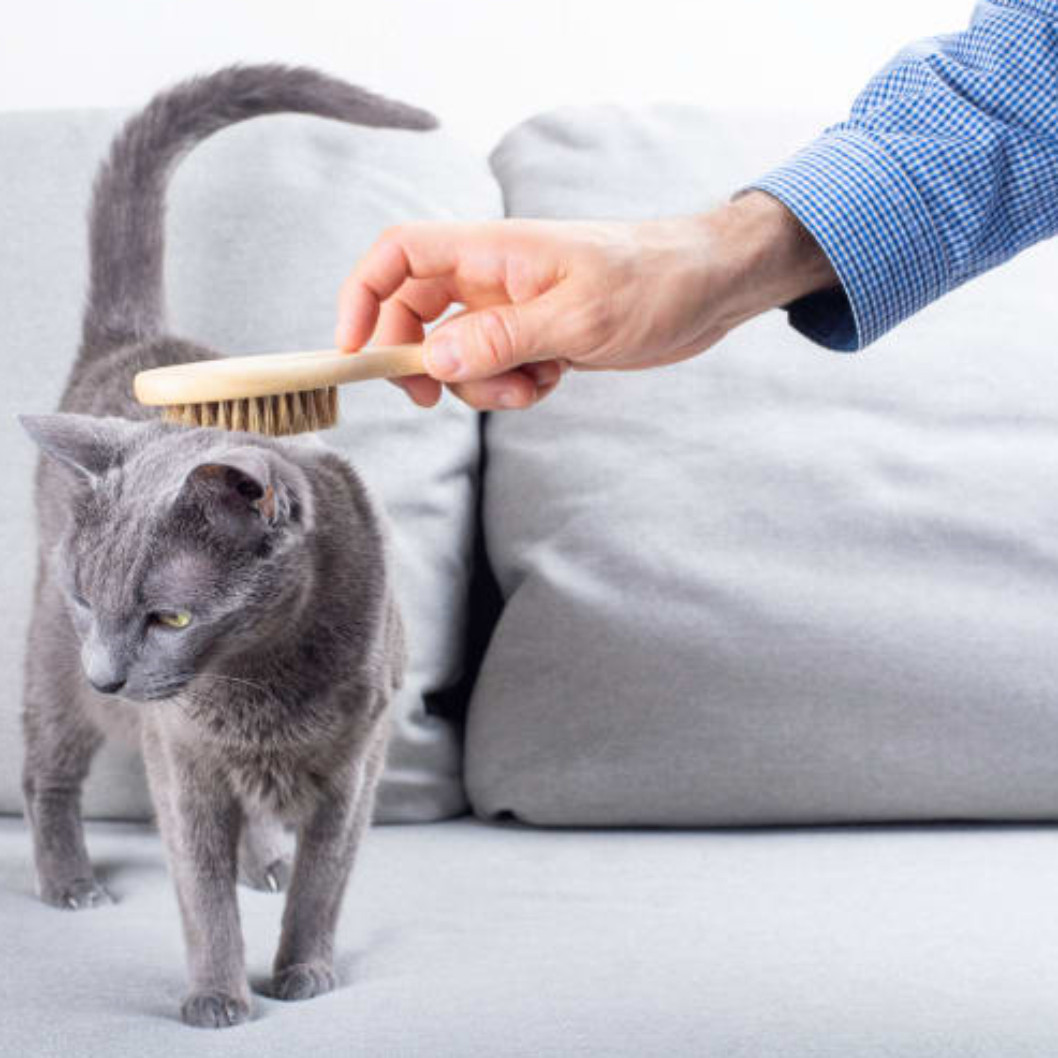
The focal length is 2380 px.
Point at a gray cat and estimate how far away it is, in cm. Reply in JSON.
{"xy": [209, 595], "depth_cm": 103.2}
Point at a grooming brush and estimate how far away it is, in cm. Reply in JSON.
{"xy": [269, 387], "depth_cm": 102.1}
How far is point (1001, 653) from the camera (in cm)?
131.9
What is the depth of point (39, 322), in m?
1.408
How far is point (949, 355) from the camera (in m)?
1.387
